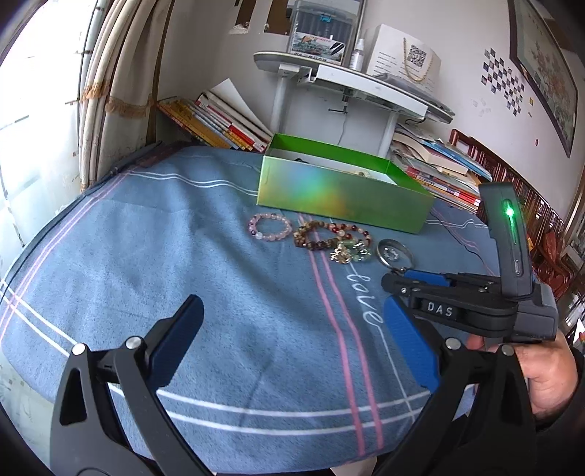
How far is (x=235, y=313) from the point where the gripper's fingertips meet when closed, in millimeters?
64

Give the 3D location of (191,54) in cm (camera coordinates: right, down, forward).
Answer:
(-29.4, -52.1, 45.3)

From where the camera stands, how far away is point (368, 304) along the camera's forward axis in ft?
0.656

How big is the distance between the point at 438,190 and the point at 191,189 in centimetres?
61.8

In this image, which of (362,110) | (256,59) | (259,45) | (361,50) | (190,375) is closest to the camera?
(190,375)

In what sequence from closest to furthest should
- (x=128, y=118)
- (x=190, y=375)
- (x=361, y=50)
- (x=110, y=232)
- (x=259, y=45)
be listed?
(x=190, y=375)
(x=110, y=232)
(x=128, y=118)
(x=361, y=50)
(x=259, y=45)

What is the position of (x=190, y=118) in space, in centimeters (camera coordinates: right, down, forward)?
(-24.6, -27.7, 45.4)

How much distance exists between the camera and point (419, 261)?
280 millimetres

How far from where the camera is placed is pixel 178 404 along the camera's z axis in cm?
9.5

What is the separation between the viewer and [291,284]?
0.206 meters

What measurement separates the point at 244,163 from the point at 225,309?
14.00 inches

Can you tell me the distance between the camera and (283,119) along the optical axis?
0.619 meters

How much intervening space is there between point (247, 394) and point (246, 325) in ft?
0.182

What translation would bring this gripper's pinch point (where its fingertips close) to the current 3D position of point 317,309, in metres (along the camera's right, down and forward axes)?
(0.022, 0.031, 0.055)

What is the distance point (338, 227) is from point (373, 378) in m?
0.203

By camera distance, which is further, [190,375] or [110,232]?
[110,232]

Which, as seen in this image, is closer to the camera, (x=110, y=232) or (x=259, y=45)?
(x=110, y=232)

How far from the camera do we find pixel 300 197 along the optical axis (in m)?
0.308

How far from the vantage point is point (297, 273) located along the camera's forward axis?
0.726 feet

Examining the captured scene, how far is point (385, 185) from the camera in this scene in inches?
11.58

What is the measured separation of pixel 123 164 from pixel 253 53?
469 mm

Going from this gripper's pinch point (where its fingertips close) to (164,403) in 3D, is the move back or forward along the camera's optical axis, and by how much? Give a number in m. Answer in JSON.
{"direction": "back", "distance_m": 0.039}

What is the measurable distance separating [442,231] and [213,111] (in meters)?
0.567

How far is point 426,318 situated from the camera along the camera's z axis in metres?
0.128

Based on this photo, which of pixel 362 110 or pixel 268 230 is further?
pixel 362 110

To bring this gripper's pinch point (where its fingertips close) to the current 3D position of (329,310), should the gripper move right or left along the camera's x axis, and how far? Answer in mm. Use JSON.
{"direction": "right", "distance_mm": 33}

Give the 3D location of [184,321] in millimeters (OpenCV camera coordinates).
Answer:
(-47, 39, 84)
